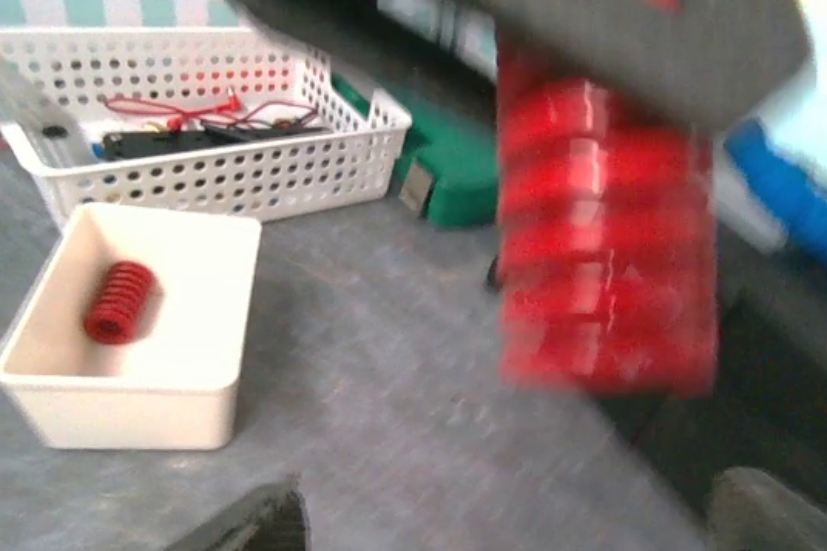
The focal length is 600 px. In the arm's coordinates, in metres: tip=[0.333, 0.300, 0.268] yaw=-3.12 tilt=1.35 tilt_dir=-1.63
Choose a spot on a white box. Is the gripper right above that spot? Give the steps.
White box: pixel (162, 389)
Spot straight below the gripper: (492, 508)
Offset right in the image ≈ -0.118 m
Offset up in the image ≈ 0.150 m
Image right, in the arm's axes = (cos(yaw), sin(yaw)) = (cos(-3.12), sin(-3.12)) = (-1.000, -0.022)
Image up, in the arm's axes = (-sin(yaw), cos(yaw)) = (0.022, -1.000)
Move = offset right × image right + offset up × image up = -0.118 × (-1.000, -0.022) + 0.150 × (0.022, -1.000) = (0.121, -0.147) m
Target = tip + move = (0.333, 0.300) + (0.121, -0.147) = (0.454, 0.153) m
Distance to move = √(0.121² + (-0.147)²) = 0.190 m
Lined up (within 0.02 m)? 0.190 ≥ 0.02, so no
